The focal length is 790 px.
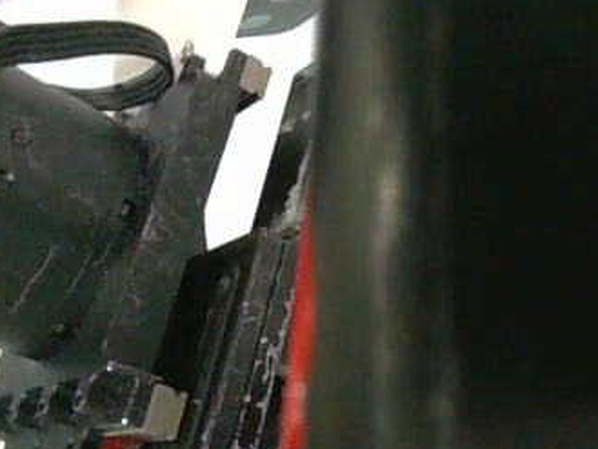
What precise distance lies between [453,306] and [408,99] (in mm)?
11

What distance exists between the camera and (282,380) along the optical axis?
153mm

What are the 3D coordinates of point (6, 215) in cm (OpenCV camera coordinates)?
(-5.3, -0.1, 16.0)

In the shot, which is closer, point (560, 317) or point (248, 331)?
point (560, 317)

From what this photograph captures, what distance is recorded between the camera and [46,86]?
6.86 inches

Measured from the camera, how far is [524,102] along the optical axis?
0.133 feet

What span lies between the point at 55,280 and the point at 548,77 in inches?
5.53

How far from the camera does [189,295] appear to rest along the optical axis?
0.555 feet

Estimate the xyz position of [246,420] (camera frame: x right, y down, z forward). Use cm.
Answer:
(-0.9, 3.6, 14.8)

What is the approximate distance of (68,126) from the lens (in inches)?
6.70

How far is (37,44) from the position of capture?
167 mm

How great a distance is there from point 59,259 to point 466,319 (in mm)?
135

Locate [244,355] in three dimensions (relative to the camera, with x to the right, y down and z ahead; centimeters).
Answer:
(-1.0, 2.5, 15.1)

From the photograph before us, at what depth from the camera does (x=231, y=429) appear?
0.481ft

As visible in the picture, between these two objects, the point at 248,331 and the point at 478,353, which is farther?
the point at 248,331

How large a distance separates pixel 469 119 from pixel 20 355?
158mm

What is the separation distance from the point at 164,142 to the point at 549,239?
14.3 cm

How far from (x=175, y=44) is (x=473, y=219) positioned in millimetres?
182

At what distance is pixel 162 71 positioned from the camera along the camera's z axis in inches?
7.40

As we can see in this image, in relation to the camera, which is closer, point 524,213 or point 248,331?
point 524,213

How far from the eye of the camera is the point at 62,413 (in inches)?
6.41
